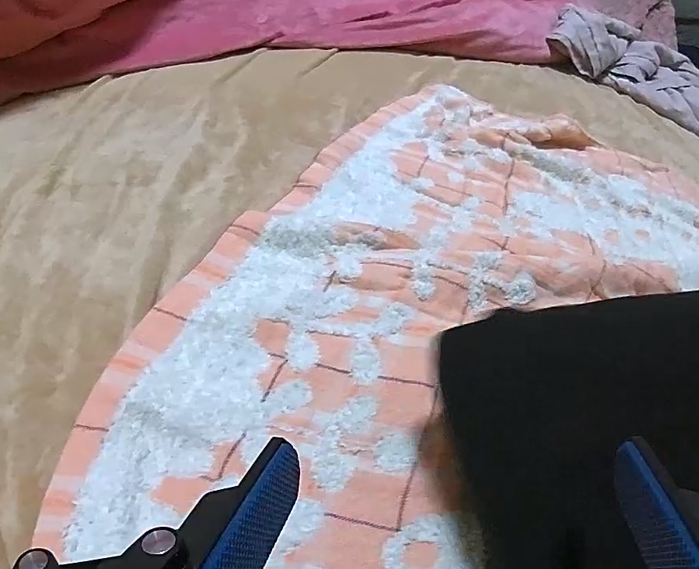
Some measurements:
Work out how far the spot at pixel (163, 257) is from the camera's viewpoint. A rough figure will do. Close to 29 centimeters.
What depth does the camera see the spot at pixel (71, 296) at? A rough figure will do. 26 centimeters or so.
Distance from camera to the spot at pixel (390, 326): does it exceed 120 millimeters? yes
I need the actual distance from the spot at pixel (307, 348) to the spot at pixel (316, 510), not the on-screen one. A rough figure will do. ~9 centimeters
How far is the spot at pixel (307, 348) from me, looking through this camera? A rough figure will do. Close to 25 centimeters.
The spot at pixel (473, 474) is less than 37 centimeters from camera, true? yes
